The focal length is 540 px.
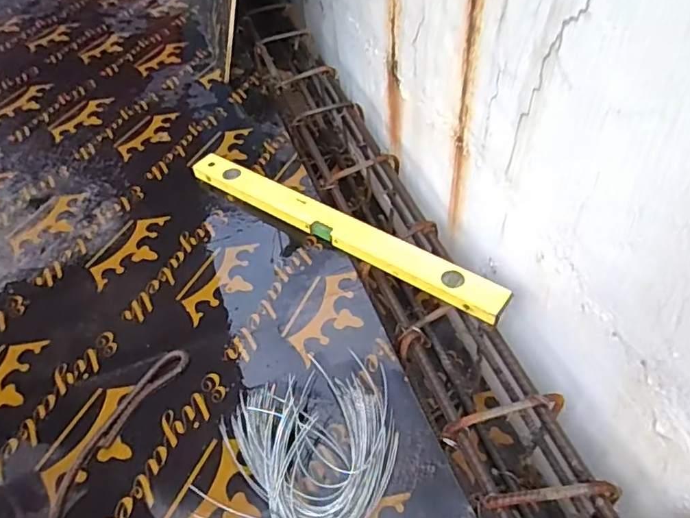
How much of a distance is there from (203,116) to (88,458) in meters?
0.72

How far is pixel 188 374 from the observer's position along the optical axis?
26.98 inches

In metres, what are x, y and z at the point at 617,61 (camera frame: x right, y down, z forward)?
(0.238, -0.172, 0.475)

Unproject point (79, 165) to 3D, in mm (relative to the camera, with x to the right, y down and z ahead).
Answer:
(-502, -177, 1013)

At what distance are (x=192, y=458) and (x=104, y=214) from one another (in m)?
0.48

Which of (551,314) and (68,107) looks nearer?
(551,314)

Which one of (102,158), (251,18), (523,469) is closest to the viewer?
(523,469)

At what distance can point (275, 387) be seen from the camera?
0.67 metres

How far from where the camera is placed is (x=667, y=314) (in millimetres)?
502

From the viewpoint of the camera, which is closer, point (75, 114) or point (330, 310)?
point (330, 310)

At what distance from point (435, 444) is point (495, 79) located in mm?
449

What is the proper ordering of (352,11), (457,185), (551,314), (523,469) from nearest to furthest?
(551,314), (523,469), (457,185), (352,11)

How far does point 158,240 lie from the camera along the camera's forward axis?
33.95 inches

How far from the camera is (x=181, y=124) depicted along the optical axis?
1084mm

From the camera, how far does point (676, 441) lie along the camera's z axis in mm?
544

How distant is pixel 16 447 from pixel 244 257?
0.38m

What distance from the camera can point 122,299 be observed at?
782 millimetres

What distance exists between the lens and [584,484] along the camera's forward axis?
56.6 cm

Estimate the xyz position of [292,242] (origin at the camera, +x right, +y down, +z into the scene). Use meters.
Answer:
(-0.081, -0.025, 0.836)

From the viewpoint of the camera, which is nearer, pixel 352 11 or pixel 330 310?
pixel 330 310

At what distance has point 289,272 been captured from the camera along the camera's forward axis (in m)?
0.80

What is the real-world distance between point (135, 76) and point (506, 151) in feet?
2.99

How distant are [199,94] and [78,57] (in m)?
0.37
